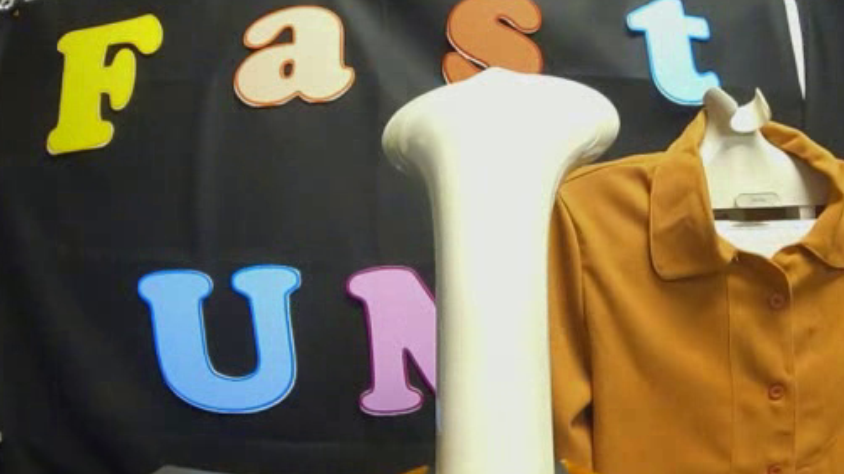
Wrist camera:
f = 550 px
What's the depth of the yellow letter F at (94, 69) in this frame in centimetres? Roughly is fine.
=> 86 cm
